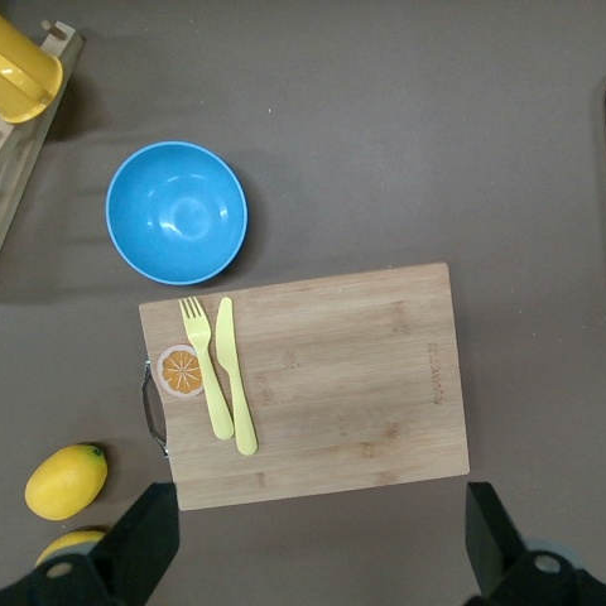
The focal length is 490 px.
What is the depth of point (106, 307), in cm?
52.9
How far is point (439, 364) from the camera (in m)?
0.526
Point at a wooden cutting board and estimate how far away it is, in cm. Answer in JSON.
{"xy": [325, 379], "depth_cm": 52.7}
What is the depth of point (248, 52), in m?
0.496
